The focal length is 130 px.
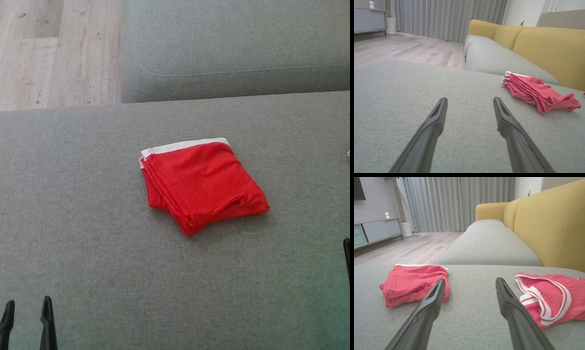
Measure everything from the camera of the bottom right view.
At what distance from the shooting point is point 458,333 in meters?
0.21

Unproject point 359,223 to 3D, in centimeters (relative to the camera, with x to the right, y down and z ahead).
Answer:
(-178.9, -64.4, 199.7)

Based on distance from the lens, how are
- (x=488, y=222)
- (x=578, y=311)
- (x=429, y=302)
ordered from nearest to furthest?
(x=429, y=302)
(x=578, y=311)
(x=488, y=222)

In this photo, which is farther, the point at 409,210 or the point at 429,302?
the point at 409,210

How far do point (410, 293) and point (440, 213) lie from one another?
3.91 meters

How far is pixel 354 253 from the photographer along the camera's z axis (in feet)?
7.30

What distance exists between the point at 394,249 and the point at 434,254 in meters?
0.97

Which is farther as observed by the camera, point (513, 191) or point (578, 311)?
point (513, 191)

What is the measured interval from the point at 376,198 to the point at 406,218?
98.7cm

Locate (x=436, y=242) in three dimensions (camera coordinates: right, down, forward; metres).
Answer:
(-0.677, -0.424, 2.592)

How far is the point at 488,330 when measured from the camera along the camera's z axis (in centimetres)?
20.9

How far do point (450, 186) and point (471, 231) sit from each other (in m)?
2.84

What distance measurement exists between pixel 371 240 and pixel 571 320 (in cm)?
285.4

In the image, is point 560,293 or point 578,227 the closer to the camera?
point 560,293

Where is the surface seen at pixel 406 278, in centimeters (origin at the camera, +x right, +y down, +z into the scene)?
(-15.6, 3.8, 30.3)

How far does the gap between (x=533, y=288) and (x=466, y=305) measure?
150 millimetres

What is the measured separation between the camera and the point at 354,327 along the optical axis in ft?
0.74

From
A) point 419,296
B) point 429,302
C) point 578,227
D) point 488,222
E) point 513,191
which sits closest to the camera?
point 429,302

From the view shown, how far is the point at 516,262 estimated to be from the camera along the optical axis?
24.38 inches

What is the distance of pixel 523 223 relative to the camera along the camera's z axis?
3.769 feet

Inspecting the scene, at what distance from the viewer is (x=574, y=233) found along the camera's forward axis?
0.51m

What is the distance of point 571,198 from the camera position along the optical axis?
0.50 metres

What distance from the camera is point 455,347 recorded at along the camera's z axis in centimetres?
18.6
